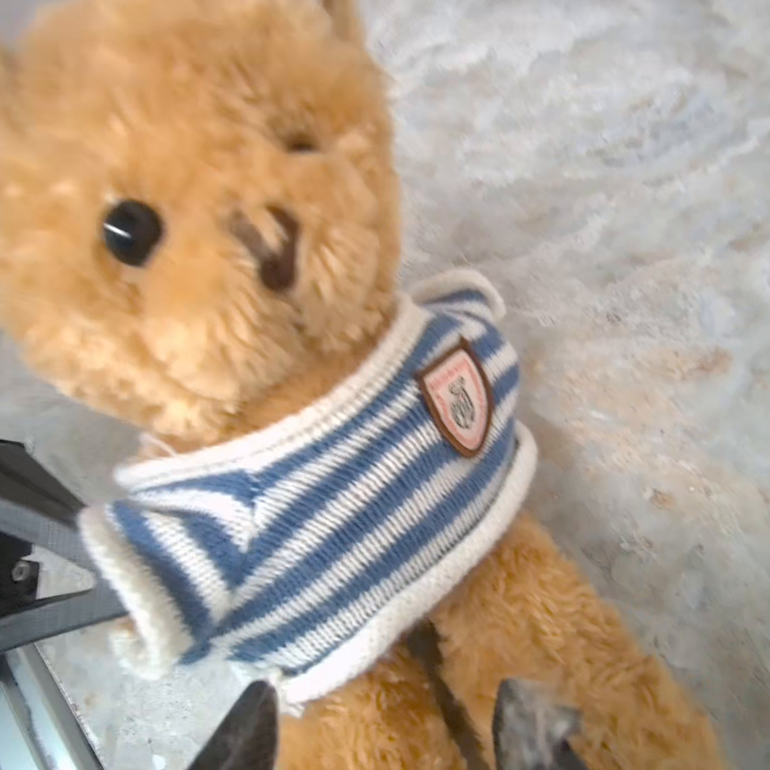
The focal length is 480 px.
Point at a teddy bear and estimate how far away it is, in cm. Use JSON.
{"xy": [146, 176], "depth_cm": 10.3}
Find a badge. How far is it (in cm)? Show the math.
Location: (456, 390)
Endpoints: (440, 356), (481, 447)
Size in pixels = √((481 - 440)² + (447 - 356)²) = 100 px
Physical size ≈ 2.8 cm
Distance from the camera = focal length × physical size / size in pixels = 480 × 2.8 / 100 = 13.4 cm
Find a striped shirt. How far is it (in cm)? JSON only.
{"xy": [280, 545], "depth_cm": 12.6}
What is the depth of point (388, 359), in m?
0.131
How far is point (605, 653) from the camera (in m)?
0.148
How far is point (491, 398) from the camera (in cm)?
15.0
